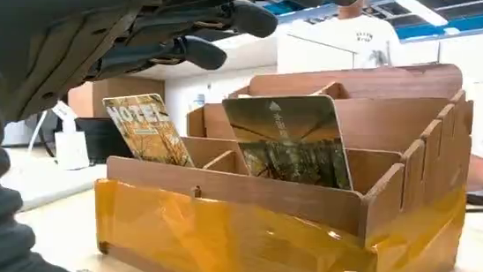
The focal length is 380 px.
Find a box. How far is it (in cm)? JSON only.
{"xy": [332, 257], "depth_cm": 15.0}
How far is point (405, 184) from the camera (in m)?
0.158
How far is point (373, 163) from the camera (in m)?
0.169
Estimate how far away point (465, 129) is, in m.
0.221
